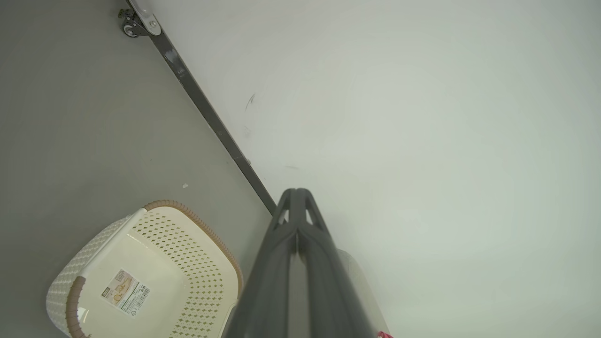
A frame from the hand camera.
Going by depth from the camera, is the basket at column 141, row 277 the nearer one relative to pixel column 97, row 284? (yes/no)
No
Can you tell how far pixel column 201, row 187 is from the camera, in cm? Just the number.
68.5
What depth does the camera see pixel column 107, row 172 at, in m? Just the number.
0.458
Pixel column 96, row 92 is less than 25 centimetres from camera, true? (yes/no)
No
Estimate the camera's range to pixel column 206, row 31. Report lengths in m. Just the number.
0.599
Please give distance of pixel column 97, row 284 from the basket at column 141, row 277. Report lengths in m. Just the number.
0.081
